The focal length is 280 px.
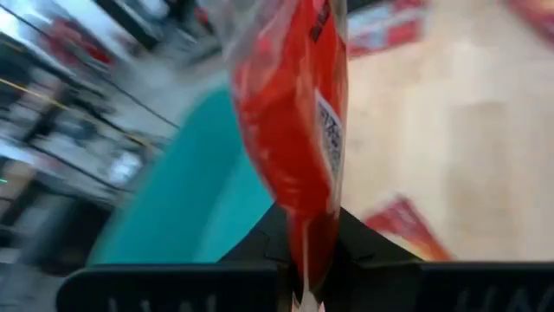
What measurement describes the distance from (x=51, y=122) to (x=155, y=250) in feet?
9.542

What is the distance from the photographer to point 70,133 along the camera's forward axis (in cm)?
260.6

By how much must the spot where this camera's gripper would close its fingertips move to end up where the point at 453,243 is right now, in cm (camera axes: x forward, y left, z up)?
(12.4, -13.6, -5.2)

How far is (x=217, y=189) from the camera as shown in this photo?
423 millimetres

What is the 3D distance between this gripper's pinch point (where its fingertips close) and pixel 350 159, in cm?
25.3

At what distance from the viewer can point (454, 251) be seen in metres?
0.230

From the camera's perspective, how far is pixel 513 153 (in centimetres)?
24.5

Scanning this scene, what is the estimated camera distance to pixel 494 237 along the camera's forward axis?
22.0cm

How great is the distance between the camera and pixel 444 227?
9.62 inches

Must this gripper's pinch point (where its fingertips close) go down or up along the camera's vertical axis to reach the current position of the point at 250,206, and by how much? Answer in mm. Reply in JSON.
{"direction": "down", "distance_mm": 48}

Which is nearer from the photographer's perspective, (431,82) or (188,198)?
(431,82)

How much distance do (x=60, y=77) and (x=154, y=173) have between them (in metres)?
2.929

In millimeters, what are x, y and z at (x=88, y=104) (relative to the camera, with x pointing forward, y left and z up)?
(2671, 1832, 525)

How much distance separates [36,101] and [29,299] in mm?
1602

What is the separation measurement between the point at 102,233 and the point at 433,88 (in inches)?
96.45

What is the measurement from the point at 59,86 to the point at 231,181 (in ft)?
9.512

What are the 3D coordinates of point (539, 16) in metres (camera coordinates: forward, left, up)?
(0.297, -0.278, 0.152)

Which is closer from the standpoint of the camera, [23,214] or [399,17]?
[399,17]

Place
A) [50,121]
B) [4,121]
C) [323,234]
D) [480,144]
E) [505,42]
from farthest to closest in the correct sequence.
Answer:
[50,121], [4,121], [505,42], [480,144], [323,234]

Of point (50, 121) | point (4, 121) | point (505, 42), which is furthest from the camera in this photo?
point (50, 121)

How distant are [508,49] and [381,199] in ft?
0.716

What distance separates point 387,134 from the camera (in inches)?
13.26

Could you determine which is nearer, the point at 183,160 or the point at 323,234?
the point at 323,234

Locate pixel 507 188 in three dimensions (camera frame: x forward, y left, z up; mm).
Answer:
(233, -192, -25)

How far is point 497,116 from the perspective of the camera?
271 millimetres

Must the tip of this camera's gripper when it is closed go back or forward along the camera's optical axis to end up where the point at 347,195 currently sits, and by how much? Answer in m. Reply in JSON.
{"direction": "forward", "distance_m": 0.212}

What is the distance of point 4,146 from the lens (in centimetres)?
225.7
